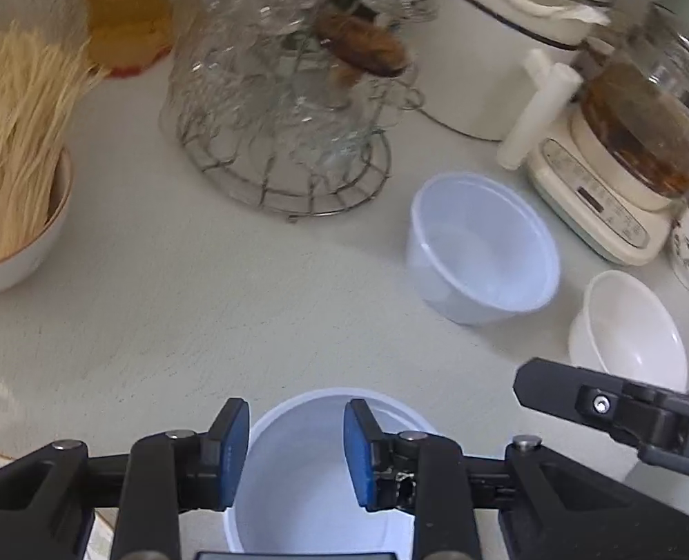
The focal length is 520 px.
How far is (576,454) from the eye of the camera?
329 mm

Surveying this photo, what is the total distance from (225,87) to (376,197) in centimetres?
15.3

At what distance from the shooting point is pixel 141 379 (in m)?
0.268

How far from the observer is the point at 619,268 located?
0.458 m

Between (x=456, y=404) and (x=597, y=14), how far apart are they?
0.333 meters

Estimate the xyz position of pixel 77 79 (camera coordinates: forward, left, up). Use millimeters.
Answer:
(254, 151, 117)

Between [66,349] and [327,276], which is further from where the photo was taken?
[327,276]

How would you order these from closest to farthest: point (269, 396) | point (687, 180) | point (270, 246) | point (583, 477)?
1. point (583, 477)
2. point (269, 396)
3. point (270, 246)
4. point (687, 180)

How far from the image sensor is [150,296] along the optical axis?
0.297 meters

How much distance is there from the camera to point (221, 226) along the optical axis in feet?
1.117

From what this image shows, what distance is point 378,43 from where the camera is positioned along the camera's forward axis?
0.279m

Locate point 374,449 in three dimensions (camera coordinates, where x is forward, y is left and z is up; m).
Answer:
(0.107, -0.007, -0.036)

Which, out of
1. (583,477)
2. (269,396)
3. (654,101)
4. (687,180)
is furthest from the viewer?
(687,180)

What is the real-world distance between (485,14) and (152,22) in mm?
279

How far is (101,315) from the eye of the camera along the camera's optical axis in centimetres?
27.9

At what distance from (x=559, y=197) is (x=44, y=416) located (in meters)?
0.433

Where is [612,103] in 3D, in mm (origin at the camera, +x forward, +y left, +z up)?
(435, -264, 171)

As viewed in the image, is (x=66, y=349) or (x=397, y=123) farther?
(x=397, y=123)

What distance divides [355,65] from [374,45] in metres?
0.030

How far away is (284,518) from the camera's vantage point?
251 millimetres

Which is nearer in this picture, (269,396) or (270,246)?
(269,396)

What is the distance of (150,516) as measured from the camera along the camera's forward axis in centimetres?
6.8

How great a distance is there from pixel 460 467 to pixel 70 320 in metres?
0.256
